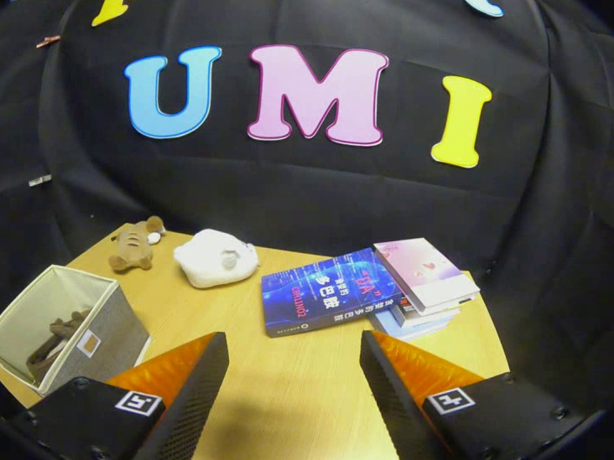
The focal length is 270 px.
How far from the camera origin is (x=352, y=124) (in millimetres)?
652

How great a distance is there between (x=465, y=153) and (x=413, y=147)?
0.529 feet

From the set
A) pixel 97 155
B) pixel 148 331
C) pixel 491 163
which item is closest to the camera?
pixel 148 331

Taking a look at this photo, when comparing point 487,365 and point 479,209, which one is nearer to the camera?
point 487,365

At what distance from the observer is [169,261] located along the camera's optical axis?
0.685 m

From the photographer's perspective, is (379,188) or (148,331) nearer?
(148,331)

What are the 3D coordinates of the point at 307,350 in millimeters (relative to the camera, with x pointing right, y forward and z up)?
(2, 454, -251)

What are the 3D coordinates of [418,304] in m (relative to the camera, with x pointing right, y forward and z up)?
(0.206, 0.459, -0.157)

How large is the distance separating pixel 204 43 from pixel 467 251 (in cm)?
109.3

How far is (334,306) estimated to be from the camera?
0.483 m

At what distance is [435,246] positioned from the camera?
2.649ft

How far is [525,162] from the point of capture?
0.631m

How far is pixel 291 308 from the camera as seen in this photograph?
1.622 feet

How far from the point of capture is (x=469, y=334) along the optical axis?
0.467 m

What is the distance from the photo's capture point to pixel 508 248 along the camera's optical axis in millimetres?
774

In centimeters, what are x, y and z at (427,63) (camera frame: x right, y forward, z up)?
(31.7, 53.8, 49.6)

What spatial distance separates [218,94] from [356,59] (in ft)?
1.253

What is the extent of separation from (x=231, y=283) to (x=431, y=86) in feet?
2.512

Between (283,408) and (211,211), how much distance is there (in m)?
0.677

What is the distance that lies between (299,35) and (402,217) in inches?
25.63

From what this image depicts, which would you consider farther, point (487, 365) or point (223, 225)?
point (223, 225)

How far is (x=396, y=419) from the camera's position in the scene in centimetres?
7.7

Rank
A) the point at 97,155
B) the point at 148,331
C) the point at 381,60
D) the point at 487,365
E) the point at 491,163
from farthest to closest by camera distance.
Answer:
the point at 97,155 > the point at 491,163 > the point at 381,60 > the point at 148,331 > the point at 487,365
